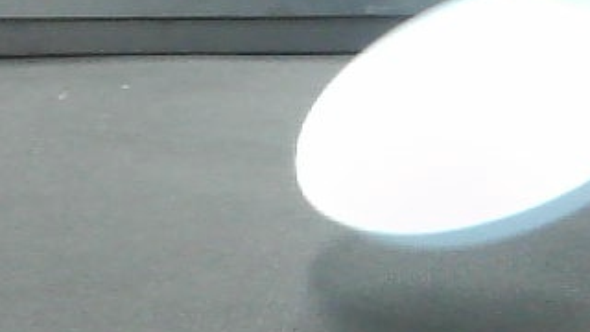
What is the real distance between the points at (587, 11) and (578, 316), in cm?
15.2
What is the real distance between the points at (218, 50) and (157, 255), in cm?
62.0
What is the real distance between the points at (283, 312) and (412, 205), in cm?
8.6
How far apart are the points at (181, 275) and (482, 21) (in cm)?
20.7
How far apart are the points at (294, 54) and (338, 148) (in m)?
0.635
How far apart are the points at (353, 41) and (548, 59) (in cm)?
65.7
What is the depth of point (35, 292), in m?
0.459
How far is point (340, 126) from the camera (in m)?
0.458
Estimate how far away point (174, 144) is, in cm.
71.4
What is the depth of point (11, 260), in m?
0.498
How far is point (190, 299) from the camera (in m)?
0.450
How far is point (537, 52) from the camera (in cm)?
45.0
